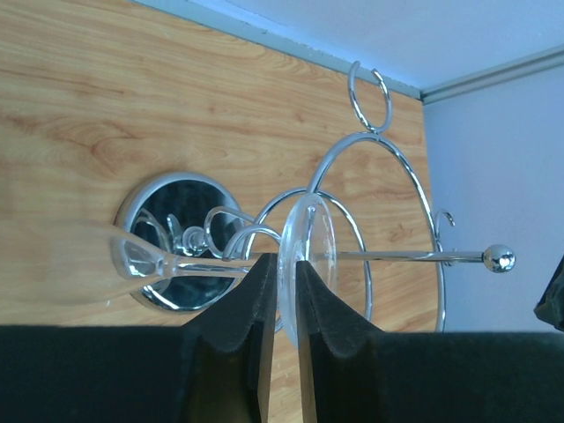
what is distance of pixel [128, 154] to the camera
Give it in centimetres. 36.8cm
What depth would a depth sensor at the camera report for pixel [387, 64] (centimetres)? 69.7cm
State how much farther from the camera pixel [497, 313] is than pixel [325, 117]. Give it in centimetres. 21.2cm
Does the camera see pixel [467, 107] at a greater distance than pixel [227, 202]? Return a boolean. true
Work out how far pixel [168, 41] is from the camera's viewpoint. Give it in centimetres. 40.8cm
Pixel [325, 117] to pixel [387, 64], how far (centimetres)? 21.1cm
